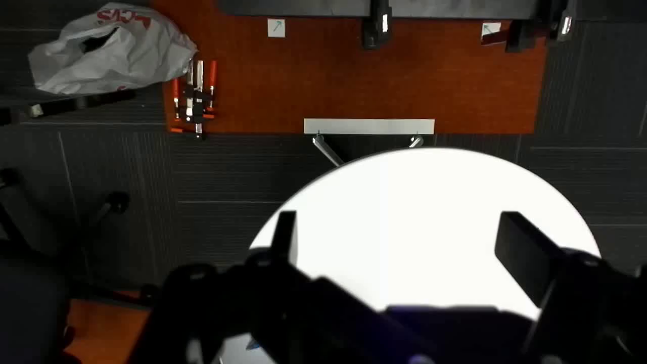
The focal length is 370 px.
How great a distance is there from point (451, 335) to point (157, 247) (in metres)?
1.473

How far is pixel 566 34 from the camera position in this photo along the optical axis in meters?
0.494

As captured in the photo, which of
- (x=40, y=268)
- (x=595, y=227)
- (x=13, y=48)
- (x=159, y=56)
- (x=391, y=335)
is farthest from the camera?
(x=595, y=227)

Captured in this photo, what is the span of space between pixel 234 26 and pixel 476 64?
2.645 feet

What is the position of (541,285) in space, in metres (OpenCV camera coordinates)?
(0.074, 0.035, 0.128)

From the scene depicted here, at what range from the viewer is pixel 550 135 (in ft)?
4.328

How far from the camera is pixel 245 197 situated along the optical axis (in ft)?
4.381

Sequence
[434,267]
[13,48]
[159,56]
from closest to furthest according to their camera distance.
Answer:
[434,267]
[159,56]
[13,48]

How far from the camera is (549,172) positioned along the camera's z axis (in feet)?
4.462

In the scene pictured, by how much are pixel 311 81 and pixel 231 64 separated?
0.264 metres

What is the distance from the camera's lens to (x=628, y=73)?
125.3 centimetres

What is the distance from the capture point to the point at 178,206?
4.382 feet

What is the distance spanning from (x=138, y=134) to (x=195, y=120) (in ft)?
0.681

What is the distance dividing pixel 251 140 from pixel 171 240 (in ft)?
1.618

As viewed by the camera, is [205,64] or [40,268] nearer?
[40,268]

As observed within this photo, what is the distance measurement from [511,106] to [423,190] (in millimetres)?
938

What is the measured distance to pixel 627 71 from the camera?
1.250 metres

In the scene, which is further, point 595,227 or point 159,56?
point 595,227

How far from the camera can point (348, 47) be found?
47.85 inches

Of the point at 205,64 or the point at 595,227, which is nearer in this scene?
the point at 205,64

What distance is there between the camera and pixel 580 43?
1.222m

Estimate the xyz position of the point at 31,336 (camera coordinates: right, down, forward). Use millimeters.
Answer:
(-715, 372, 899)

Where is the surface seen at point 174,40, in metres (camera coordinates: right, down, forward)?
(-0.445, -0.418, 1.083)
